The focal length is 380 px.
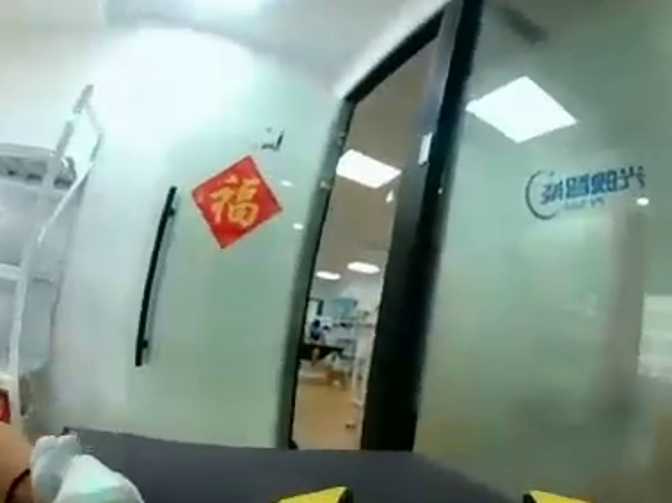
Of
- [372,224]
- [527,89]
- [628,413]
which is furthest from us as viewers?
[372,224]

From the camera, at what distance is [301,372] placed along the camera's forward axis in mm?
1731

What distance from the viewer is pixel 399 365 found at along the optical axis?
2.727 ft

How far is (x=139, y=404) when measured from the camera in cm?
153.0

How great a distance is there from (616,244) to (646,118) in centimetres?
22.9

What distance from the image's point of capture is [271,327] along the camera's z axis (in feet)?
5.70

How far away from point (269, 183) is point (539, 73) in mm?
1388

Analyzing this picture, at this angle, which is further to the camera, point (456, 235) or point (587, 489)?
point (456, 235)

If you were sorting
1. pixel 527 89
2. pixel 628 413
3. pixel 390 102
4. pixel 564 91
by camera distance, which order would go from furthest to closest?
1. pixel 390 102
2. pixel 527 89
3. pixel 564 91
4. pixel 628 413

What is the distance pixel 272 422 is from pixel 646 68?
1880 millimetres

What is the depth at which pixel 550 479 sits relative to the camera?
1.421ft

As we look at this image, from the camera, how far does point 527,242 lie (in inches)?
24.17

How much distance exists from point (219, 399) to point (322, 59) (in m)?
1.83

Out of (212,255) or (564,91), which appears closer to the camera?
(564,91)

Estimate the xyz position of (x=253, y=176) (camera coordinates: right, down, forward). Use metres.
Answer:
(-0.422, -0.375, 1.831)

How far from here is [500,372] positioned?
597 mm

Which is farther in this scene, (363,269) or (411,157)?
(363,269)

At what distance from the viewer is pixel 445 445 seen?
0.68 meters

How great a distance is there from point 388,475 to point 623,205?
23.33 inches

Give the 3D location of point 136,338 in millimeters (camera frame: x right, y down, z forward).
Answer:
(-976, 352, 1580)

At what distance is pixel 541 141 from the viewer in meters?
0.64

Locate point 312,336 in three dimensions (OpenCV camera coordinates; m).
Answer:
(-0.121, 0.401, 1.771)

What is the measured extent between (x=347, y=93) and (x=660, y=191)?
5.984 feet
